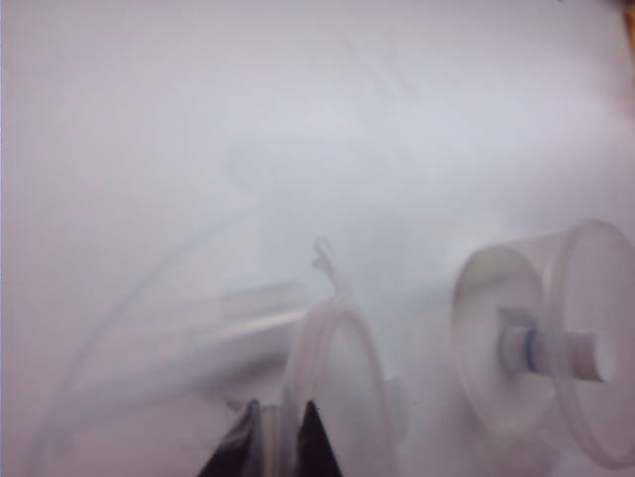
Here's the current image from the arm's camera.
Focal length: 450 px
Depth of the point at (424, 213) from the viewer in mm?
Around 307mm.
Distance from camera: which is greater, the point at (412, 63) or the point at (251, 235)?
The point at (412, 63).
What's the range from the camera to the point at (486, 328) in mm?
Around 332mm.
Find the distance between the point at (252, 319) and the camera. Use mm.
Around 213mm.
